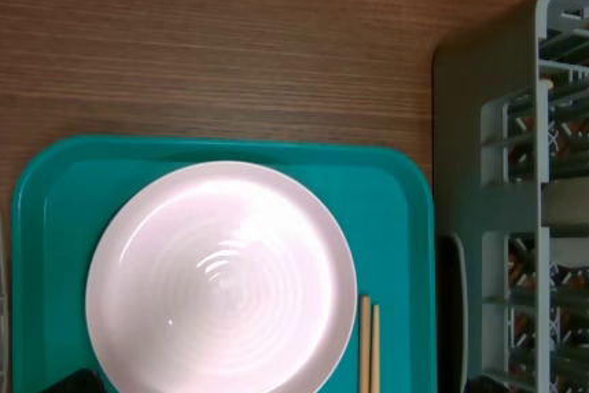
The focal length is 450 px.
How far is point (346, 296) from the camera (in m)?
0.332
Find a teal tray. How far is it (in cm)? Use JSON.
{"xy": [89, 172], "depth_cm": 29.8}
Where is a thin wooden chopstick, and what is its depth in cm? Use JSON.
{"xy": [364, 300], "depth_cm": 35.0}
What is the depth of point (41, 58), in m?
0.293
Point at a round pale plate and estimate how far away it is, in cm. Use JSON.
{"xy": [221, 287], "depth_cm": 31.8}
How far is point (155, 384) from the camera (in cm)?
30.1
